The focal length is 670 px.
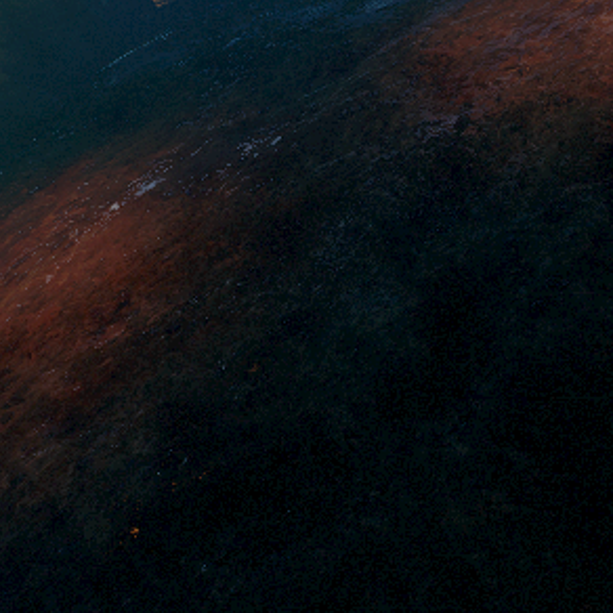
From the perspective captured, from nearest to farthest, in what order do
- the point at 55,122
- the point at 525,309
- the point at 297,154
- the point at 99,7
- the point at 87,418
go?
the point at 525,309 < the point at 87,418 < the point at 297,154 < the point at 55,122 < the point at 99,7

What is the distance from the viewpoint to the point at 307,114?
7.66 m

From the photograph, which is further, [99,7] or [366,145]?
[99,7]

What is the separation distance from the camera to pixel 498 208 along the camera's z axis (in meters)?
4.84

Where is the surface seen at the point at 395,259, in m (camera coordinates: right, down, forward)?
(0.67, -0.37, 4.95)

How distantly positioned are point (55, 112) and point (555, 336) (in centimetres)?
1178

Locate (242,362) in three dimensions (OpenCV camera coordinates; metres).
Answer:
(-0.40, 0.33, 4.83)

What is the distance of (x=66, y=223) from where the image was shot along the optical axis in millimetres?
8165

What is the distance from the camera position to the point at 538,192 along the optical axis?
15.7ft

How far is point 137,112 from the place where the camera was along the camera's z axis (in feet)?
34.7

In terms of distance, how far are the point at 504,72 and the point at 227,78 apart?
481 cm

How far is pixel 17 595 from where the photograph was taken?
420 cm

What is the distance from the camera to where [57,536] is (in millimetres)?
4400

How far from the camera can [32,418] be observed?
5.56m

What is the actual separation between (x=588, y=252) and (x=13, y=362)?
4.85 meters

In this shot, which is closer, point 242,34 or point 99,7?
point 242,34

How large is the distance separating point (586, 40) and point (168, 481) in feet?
17.7

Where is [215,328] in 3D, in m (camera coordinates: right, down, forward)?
(-0.65, 0.11, 5.35)

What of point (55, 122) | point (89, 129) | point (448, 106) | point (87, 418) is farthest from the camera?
point (55, 122)

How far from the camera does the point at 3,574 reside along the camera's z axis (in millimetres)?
4372

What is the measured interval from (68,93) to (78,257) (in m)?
8.01

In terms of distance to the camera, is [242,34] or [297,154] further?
[242,34]

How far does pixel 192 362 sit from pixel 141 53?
10.2m
